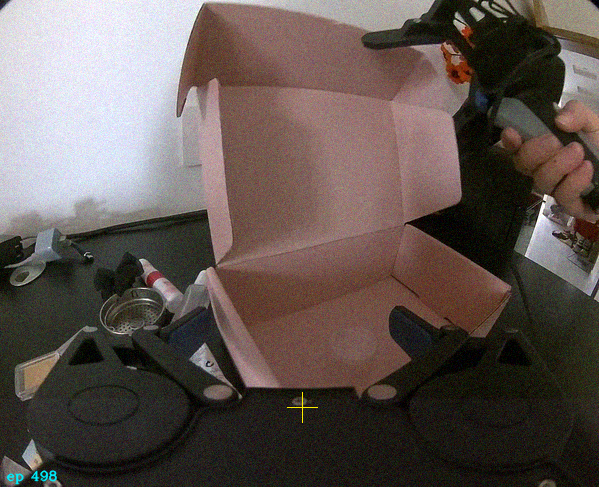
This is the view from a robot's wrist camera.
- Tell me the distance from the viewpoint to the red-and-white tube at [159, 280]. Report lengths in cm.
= 21.0
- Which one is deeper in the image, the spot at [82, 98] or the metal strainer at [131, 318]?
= spot at [82, 98]
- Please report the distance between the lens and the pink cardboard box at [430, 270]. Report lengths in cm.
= 22.7
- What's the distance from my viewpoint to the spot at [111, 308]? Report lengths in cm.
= 17.6
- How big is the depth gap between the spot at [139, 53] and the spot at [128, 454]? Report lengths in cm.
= 23.9
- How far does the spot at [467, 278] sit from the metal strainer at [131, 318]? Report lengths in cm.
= 26.0
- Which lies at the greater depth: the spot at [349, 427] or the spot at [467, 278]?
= spot at [467, 278]
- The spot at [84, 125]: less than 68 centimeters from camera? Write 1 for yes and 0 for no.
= 1
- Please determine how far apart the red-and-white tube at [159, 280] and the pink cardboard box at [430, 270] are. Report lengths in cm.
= 23.1
